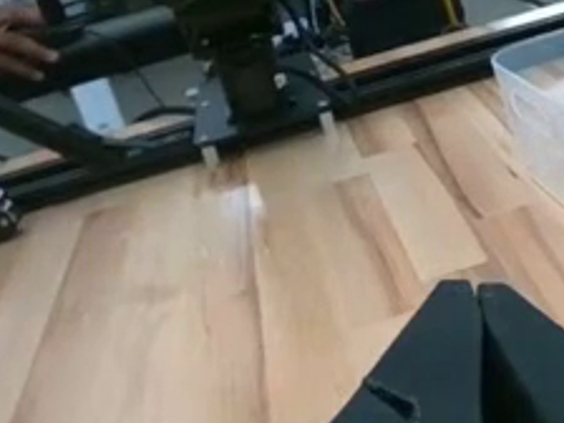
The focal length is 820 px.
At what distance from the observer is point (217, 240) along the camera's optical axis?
0.60m

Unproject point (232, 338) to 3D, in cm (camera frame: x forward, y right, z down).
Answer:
(47.1, -2.5, 7.1)

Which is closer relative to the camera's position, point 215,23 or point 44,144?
point 215,23

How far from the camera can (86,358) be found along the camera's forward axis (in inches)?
19.79

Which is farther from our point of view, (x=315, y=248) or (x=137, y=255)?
(x=137, y=255)

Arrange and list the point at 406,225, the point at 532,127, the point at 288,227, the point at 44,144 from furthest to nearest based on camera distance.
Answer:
the point at 44,144
the point at 288,227
the point at 406,225
the point at 532,127

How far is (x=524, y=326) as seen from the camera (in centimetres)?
8.7

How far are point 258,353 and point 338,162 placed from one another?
0.815 feet

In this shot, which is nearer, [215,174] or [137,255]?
[137,255]

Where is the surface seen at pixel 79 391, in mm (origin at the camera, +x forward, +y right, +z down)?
(470, -108, 97)

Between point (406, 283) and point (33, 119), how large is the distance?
1.377 feet

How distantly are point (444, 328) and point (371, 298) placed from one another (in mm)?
379

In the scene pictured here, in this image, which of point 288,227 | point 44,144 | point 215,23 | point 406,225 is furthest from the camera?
point 44,144

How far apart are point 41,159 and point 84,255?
0.20m

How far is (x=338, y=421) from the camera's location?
0.227ft

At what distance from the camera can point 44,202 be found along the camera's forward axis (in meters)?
0.76

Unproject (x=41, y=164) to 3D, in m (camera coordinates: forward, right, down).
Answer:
(0.805, -0.220, -0.045)

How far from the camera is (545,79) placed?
0.57 m

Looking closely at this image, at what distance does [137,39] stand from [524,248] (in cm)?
80.6

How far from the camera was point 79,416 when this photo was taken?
0.45 meters

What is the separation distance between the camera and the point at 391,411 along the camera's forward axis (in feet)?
0.23

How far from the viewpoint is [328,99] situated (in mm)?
738

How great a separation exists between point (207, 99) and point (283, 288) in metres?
0.35
